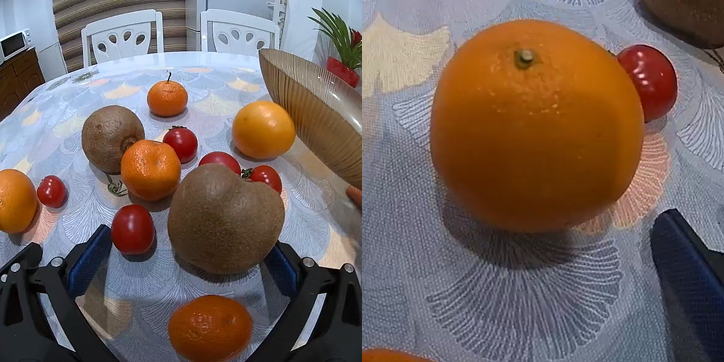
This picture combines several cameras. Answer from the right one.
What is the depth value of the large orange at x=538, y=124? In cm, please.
About 7.6 centimetres.
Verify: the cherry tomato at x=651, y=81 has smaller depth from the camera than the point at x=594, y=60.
no
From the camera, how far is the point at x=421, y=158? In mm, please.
The depth is 119 millimetres.
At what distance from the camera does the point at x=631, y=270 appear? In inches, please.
About 4.4 inches from the camera.
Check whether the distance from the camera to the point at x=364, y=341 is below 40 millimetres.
no
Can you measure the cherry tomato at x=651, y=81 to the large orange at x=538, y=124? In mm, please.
That's roughly 62 millimetres.
